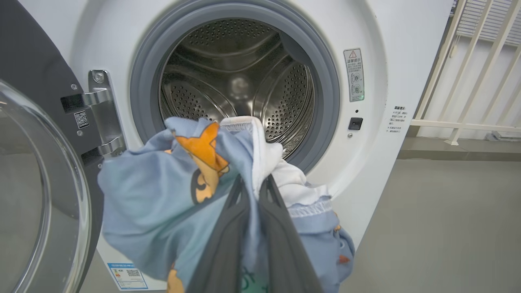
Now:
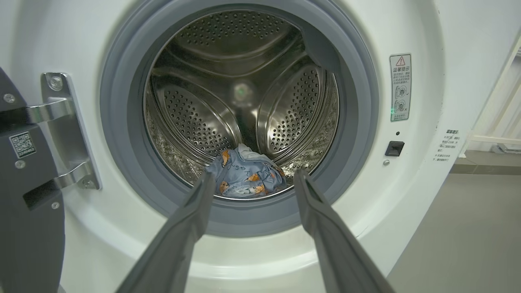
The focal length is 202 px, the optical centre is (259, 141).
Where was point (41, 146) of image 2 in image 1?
[92, 121]
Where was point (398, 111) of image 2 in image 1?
[355, 93]
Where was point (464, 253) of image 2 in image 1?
[446, 228]
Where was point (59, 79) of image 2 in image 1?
[101, 74]
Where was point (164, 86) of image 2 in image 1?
[171, 81]
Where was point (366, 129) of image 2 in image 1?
[330, 107]
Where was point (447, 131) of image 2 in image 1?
[394, 107]
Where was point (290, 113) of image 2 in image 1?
[282, 103]
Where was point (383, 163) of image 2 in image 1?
[348, 136]
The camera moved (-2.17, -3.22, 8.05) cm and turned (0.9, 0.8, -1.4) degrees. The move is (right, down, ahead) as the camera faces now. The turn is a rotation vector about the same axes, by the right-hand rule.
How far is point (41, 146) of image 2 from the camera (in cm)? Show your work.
Same point in image 1: (92, 121)
Lens distortion: too large to triangulate
Estimated depth ≈ 18.1 cm
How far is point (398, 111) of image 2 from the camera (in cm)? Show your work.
Same point in image 1: (355, 93)
Lens distortion: small
Without the rotation = (355, 93) rotated by (-0.9, -0.8, 1.4) degrees = (352, 99)
Parallax in x = 352 − 398 = -46 px
Pixels from centre = 352 − 259 = 93 px
Depth = (focal length × move right − pixels from centre × move ahead) / parallax = (202 × (-2.17) − 93 × 8.05) / (-46) = (-438.34 − 748.65) / (-46) = -1186.99 / (-46) = 25.8 cm
